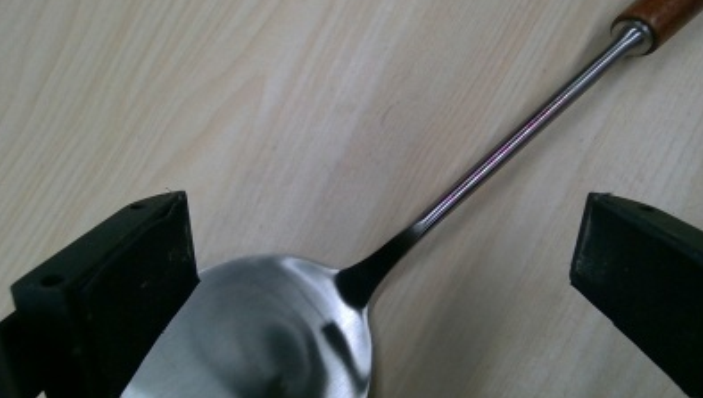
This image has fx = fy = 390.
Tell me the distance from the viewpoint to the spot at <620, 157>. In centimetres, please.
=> 13.6
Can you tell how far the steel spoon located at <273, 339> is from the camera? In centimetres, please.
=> 14.3
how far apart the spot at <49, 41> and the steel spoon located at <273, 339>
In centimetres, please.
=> 19.3
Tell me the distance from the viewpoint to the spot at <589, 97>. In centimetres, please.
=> 14.3
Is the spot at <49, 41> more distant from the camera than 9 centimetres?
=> Yes
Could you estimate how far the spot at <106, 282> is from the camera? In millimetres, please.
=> 63
